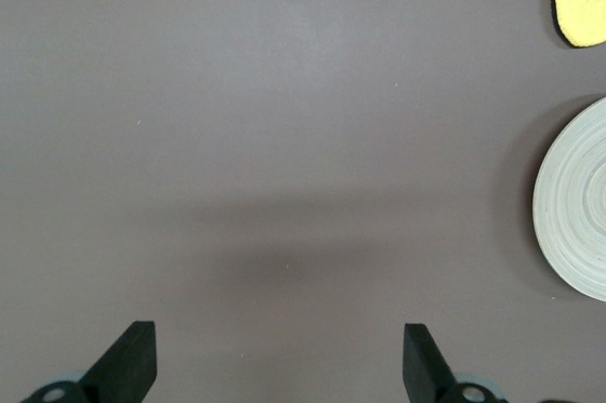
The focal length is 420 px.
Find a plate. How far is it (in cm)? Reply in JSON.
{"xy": [592, 192], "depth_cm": 56.7}
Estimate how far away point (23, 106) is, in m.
0.54
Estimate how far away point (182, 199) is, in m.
0.57
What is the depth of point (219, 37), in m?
0.54
